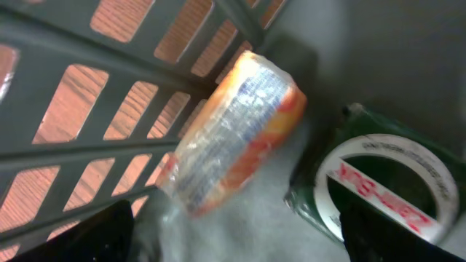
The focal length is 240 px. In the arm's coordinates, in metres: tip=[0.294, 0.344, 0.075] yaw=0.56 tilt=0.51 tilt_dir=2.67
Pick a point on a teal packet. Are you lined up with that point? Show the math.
Teal packet: at (382, 169)
Where the gripper would land: (257, 184)
Gap right in the picture ≈ 0.061 m
Gap up in the picture ≈ 0.017 m
Picture right, in the arm's axes = (cos(yaw), sin(yaw)) = (cos(0.56), sin(0.56)) = (0.847, 0.531)
Picture up, in the arm's axes = (-sin(yaw), cos(yaw)) = (-0.531, 0.847)
Move = gap right * picture right + gap up * picture up = 0.061 * (0.847, 0.531) + 0.017 * (-0.531, 0.847) = (0.043, 0.047) m
Goal = tip + move = (0.294, 0.344) + (0.043, 0.047) = (0.337, 0.391) m
Distance to move = sqrt(0.043^2 + 0.047^2) = 0.064 m
Lined up (within 0.02 m)? 0.064 >= 0.02, so no
